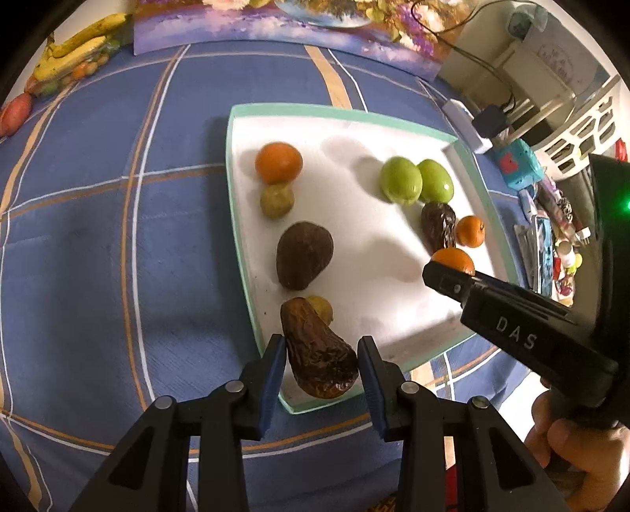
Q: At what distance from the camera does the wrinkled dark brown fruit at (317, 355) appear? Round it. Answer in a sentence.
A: The camera sees the wrinkled dark brown fruit at (317, 355) at a depth of 10 centimetres.
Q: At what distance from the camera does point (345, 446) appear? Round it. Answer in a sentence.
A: The camera sees point (345, 446) at a depth of 14 centimetres.
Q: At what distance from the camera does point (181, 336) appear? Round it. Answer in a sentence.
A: The camera sees point (181, 336) at a depth of 13 centimetres.
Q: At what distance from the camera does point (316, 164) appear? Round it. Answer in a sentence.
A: The camera sees point (316, 164) at a depth of 19 centimetres.
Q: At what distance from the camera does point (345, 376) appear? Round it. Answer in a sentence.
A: The camera sees point (345, 376) at a depth of 10 centimetres.
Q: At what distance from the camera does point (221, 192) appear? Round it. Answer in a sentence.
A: The camera sees point (221, 192) at a depth of 16 centimetres.
